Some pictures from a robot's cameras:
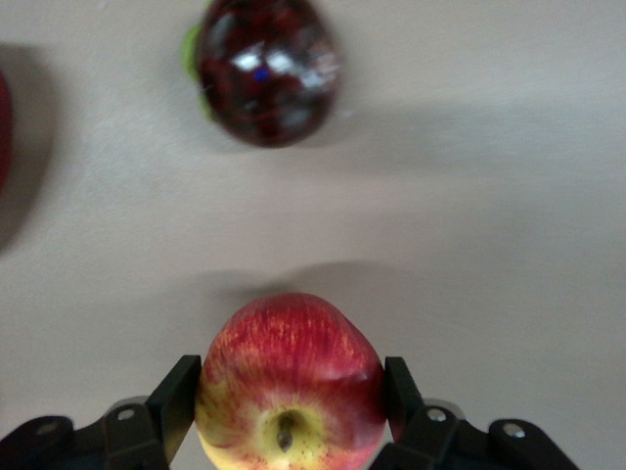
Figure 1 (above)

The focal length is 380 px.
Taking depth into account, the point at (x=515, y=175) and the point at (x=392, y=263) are 0.077 m apart.
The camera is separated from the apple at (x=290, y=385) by 0.126 m.
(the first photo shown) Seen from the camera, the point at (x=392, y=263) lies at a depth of 0.203 m.
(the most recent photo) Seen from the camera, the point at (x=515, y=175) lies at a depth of 0.194 m.
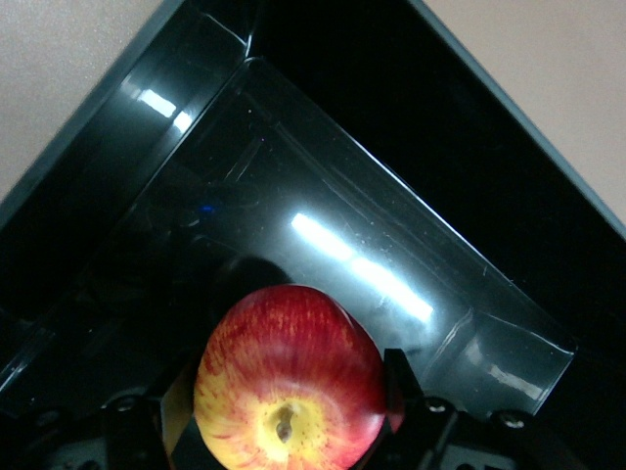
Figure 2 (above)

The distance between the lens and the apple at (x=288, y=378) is 0.126 m.
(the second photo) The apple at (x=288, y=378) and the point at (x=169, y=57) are 0.110 m apart.
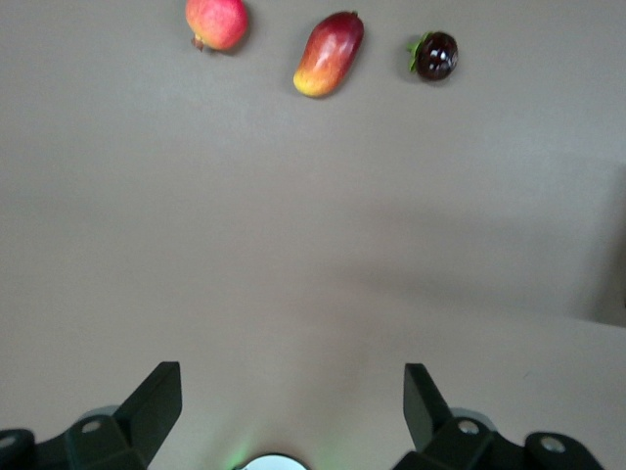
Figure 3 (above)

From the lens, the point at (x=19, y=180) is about 0.622 m away.
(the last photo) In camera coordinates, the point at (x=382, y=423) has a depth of 0.680 m.
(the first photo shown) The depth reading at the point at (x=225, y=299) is 0.204 m.
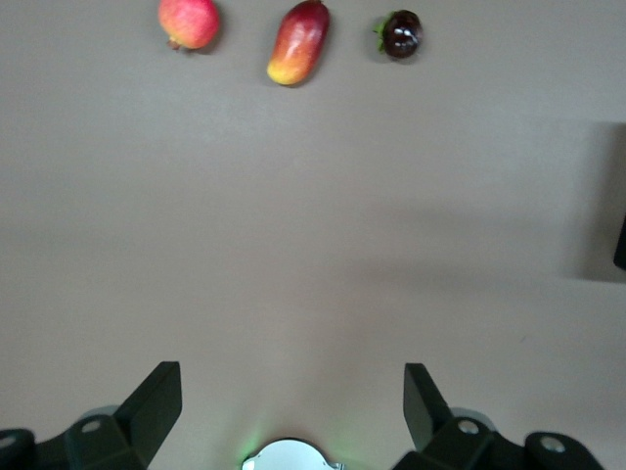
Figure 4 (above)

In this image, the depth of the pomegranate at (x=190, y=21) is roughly 0.518 m.
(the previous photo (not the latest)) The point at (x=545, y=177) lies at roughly 0.569 m from the camera.
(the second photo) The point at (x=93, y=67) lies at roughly 0.177 m from the camera.
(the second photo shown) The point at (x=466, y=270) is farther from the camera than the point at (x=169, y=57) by 0.122 m.
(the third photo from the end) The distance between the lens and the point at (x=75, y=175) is 0.110 m.
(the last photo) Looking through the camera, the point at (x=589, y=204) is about 0.600 m away.
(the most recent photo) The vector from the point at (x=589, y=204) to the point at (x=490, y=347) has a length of 0.283 m.
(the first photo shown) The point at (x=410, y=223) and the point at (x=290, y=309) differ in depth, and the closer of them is the point at (x=290, y=309).
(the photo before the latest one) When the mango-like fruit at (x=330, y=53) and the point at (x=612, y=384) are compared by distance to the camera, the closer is the mango-like fruit at (x=330, y=53).
